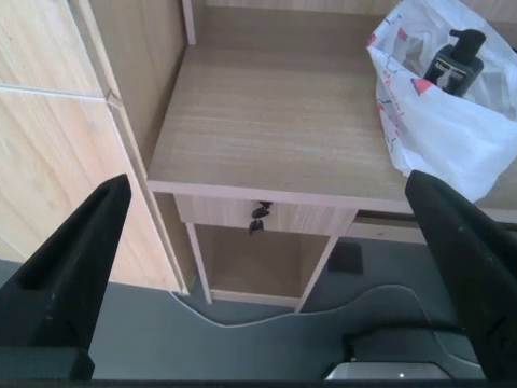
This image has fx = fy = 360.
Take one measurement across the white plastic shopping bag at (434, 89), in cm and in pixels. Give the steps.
Physical span ~ 27.1 cm
Opposite edges: (374, 34), (512, 160)
Span in the image = sqrt((512 - 374)**2 + (160 - 34)**2) = 187 px
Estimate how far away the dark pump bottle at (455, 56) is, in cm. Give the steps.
Physical span ~ 6.2 cm
Opposite edges: (442, 48), (479, 72)
Span in the image = sqrt((479 - 442)**2 + (72 - 48)**2) = 44 px
Depth = focal length * physical span / span in the image = 360 * 6.2 / 44 = 50.7 cm
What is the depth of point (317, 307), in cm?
112.5
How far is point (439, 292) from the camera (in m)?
1.16
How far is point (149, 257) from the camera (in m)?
0.87
